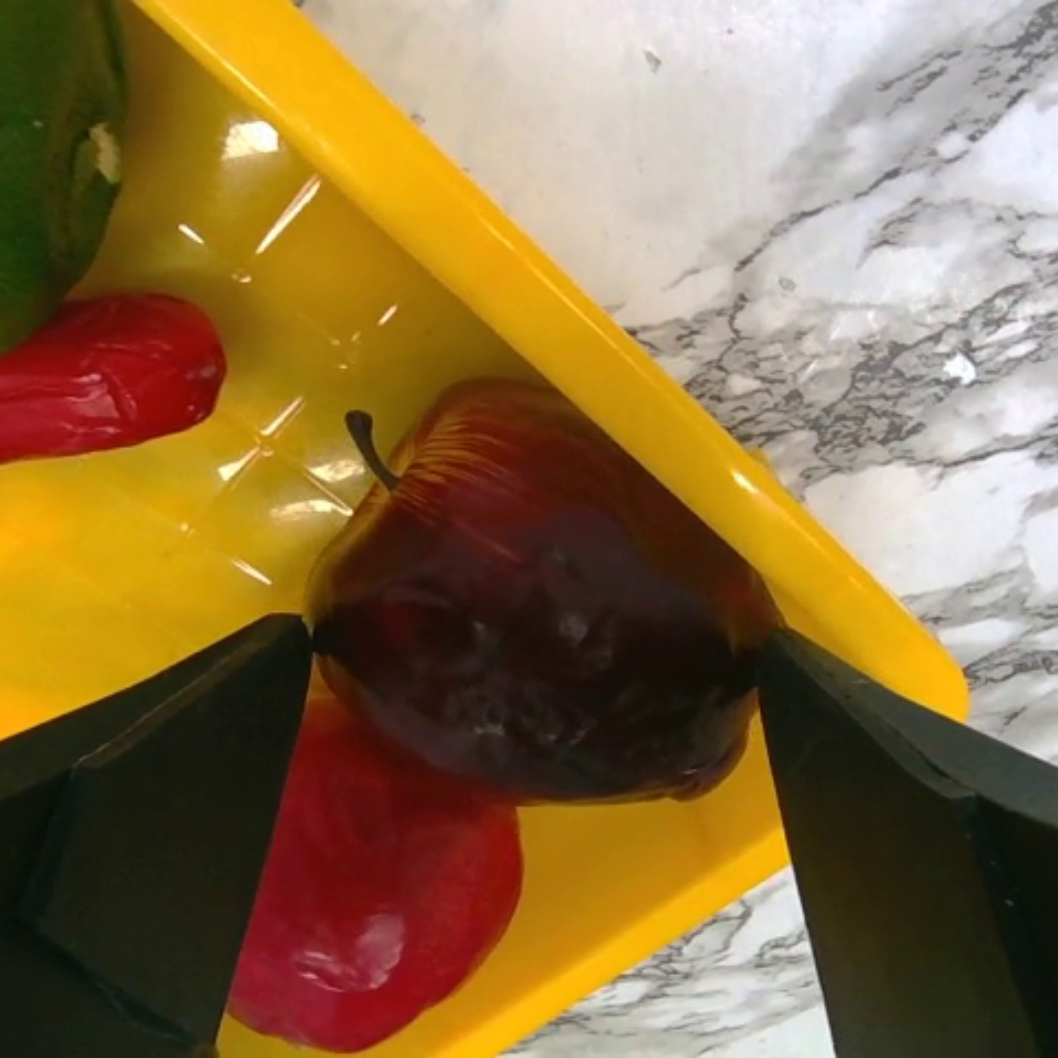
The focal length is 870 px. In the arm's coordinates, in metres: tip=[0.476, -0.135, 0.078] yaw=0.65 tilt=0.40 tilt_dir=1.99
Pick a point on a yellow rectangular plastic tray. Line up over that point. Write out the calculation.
Yellow rectangular plastic tray: pixel (360, 276)
Going straight down, the gripper lands at: (526, 648)
Offset right in the image ~ -0.027 m
Offset up in the image ~ 0.053 m
Image right, in the arm's axes = (cos(yaw), sin(yaw)) = (cos(0.65), sin(0.65)) = (0.796, 0.605)
Image up, in the arm's axes = (-sin(yaw), cos(yaw)) = (-0.605, 0.796)
Move = offset right * image right + offset up * image up = -0.027 * (0.796, 0.605) + 0.053 * (-0.605, 0.796) = (-0.054, 0.026) m
New position = tip + move = (0.476, -0.135) + (-0.054, 0.026) = (0.422, -0.109) m
Length of the move = sqrt((-0.054)**2 + 0.026**2) = 0.060 m
Lined up to begin with (within 0.02 m)? 0.060 >= 0.02, so no
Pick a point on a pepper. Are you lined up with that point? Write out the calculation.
Pepper: pixel (124, 369)
Going straight down, the gripper lands at: (526, 648)
Offset right in the image ~ -0.066 m
Offset up in the image ~ 0.044 m
Image right, in the arm's axes = (cos(yaw), sin(yaw)) = (cos(0.65), sin(0.65)) = (0.796, 0.605)
Image up, in the arm's axes = (-sin(yaw), cos(yaw)) = (-0.605, 0.796)
Move = offset right * image right + offset up * image up = -0.066 * (0.796, 0.605) + 0.044 * (-0.605, 0.796) = (-0.079, -0.005) m
New position = tip + move = (0.476, -0.135) + (-0.079, -0.005) = (0.397, -0.140) m
Length of the move = sqrt((-0.079)**2 + (-0.005)**2) = 0.079 m
Lined up (within 0.02 m)? 0.079 >= 0.02, so no
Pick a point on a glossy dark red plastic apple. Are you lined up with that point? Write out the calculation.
Glossy dark red plastic apple: pixel (525, 611)
Going straight down, the gripper lands at: (526, 648)
Offset right in the image ~ 0.000 m
Offset up in the image ~ 0.018 m
Image right, in the arm's axes = (cos(yaw), sin(yaw)) = (cos(0.65), sin(0.65)) = (0.796, 0.605)
Image up, in the arm's axes = (-sin(yaw), cos(yaw)) = (-0.605, 0.796)
Move = offset right * image right + offset up * image up = 0.000 * (0.796, 0.605) + 0.018 * (-0.605, 0.796) = (-0.011, 0.014) m
New position = tip + move = (0.476, -0.135) + (-0.011, 0.014) = (0.465, -0.121) m
Length of the move = sqrt((-0.011)**2 + 0.014**2) = 0.018 m
Lined up (within 0.02 m)? 0.018 < 0.02, so yes
